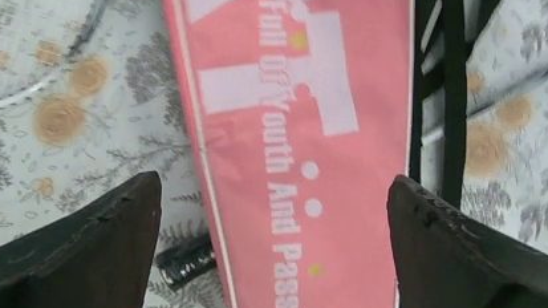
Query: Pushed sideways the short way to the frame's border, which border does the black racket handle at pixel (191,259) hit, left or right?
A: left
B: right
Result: A
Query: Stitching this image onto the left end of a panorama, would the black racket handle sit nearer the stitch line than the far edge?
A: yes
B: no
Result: B
